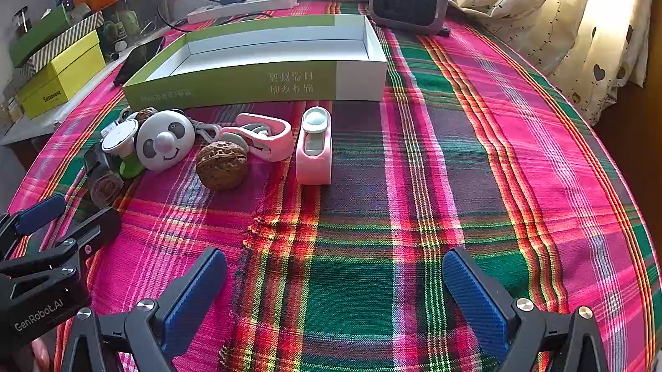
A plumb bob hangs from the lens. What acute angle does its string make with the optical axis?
39°.
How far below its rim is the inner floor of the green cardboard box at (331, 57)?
3 centimeters.
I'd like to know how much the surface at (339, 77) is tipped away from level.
90°.
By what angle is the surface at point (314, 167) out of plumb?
23°.
